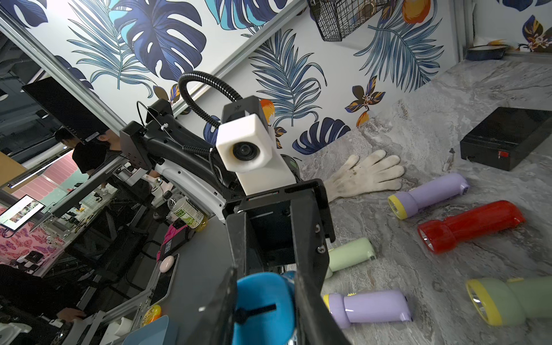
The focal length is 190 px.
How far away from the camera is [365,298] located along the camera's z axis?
0.987 feet

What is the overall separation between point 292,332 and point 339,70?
28.00 inches

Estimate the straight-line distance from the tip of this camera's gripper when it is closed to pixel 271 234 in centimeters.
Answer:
7.2

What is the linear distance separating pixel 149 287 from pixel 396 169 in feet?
2.851

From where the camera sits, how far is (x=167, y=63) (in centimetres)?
58.2

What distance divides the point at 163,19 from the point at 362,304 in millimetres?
757

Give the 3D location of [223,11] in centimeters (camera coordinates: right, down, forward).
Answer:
(-12.1, -40.3, 52.9)

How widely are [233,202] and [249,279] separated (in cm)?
10.2

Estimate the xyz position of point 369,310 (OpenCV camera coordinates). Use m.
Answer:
(0.155, 0.199, 0.292)

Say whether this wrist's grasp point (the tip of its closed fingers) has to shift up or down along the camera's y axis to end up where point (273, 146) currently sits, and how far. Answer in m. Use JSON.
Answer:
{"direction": "up", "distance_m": 0.067}

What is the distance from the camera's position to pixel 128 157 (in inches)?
15.15

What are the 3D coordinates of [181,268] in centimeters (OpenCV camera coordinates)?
(-30.1, 32.5, 67.5)

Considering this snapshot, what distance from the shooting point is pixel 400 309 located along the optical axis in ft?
0.900

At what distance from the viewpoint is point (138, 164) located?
0.381 meters

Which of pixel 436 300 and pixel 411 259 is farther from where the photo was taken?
pixel 411 259

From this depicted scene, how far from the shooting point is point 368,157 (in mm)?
531

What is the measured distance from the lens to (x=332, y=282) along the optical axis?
1.242 ft

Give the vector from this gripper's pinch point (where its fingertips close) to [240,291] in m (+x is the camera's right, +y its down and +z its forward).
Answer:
(-0.013, 0.001, -0.009)

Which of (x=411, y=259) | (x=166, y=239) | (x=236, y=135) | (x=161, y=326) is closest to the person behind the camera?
(x=236, y=135)

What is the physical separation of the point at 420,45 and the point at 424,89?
14.2 centimetres

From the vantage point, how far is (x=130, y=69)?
22.97 inches

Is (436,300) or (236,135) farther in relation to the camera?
(436,300)

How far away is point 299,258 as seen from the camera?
0.399 ft

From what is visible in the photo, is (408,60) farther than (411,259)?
Yes

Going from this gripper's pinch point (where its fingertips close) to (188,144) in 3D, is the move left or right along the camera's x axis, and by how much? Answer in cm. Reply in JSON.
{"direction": "left", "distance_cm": 13.3}

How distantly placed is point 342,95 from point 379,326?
0.612 meters

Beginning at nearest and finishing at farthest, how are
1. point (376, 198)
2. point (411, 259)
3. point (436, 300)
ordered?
point (436, 300), point (411, 259), point (376, 198)
